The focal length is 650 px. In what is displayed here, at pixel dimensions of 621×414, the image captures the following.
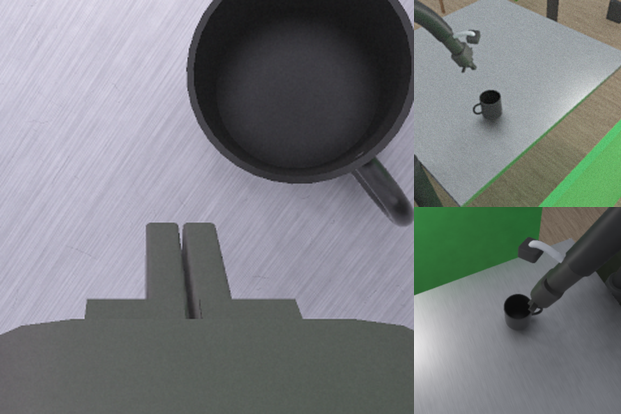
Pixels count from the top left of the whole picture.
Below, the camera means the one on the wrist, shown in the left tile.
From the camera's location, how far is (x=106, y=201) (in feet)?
1.210

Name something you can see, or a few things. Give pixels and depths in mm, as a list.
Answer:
- mug (306,74): 345 mm

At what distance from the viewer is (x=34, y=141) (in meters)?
0.371

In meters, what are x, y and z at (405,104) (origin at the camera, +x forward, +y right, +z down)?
(0.258, 0.076, -0.040)

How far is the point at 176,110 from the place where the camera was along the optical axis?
359 millimetres

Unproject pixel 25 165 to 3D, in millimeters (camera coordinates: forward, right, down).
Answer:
(373, -106, -24)

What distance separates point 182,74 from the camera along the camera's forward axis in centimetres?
35.6

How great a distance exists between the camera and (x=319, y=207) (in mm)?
355

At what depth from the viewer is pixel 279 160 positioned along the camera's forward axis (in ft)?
1.151

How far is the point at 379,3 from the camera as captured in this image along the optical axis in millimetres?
267

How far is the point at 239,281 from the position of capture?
1.194 feet
